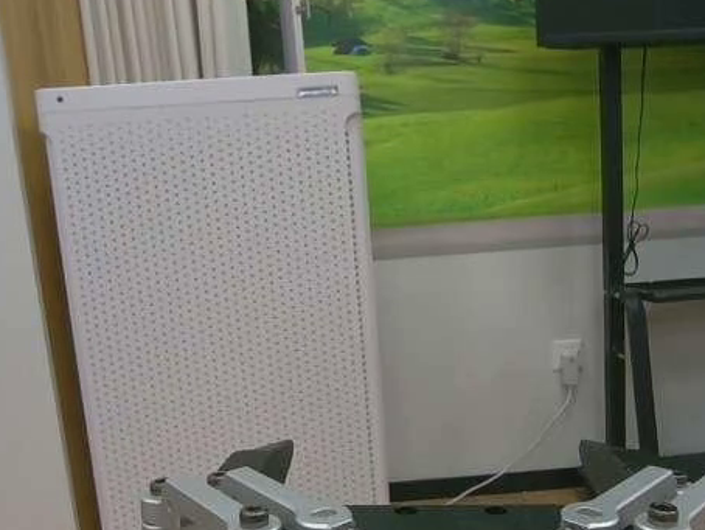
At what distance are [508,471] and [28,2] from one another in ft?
5.208

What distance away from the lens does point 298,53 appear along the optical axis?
163.0 centimetres

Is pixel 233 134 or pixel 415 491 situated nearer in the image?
pixel 233 134

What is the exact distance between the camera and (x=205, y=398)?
1.164m

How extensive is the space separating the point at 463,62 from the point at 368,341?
0.852m

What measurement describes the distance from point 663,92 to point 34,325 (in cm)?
158.4

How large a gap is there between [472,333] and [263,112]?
2.847 ft

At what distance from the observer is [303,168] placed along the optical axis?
3.679 feet

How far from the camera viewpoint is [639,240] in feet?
5.336

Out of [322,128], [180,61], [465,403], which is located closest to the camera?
[322,128]

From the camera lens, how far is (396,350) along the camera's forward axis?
1683 mm

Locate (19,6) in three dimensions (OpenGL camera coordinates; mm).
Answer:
(-620, 480, -1235)

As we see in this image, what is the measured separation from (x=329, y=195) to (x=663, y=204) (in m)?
1.016

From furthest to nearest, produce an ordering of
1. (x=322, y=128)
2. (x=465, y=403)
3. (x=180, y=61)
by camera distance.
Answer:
(x=465, y=403), (x=180, y=61), (x=322, y=128)

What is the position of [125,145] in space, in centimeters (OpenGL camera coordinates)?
(-39.7, 20.9, -113.0)

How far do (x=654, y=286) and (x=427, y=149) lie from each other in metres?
0.688

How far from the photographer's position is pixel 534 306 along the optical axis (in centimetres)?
165.5

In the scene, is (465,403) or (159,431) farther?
(465,403)

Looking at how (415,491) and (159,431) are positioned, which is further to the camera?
(415,491)

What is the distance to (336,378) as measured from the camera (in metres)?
1.149

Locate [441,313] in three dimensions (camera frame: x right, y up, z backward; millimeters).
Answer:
(248, -132, -1669)

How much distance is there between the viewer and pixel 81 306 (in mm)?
1160

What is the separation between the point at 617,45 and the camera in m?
1.430
